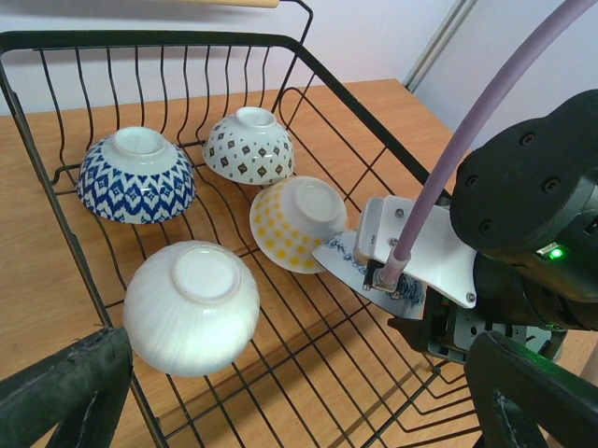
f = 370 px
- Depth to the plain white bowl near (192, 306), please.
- 0.269 metres
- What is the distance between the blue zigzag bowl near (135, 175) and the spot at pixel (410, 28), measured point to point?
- 0.653 metres
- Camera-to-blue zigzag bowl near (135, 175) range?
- 0.329 metres
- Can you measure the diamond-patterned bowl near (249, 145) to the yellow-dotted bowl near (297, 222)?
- 0.108 metres
